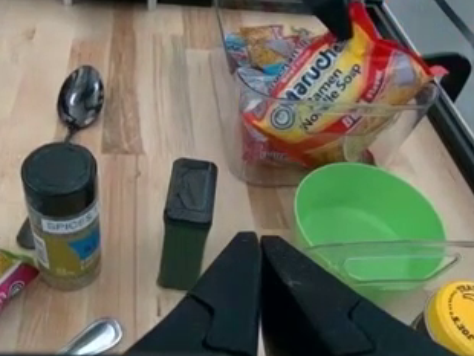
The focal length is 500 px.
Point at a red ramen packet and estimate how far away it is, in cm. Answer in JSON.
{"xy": [317, 127], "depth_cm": 39.9}
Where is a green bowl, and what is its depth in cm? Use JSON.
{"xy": [361, 207], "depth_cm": 43.8}
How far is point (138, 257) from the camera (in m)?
0.383
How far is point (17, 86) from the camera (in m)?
0.506
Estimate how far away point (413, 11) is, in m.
2.841
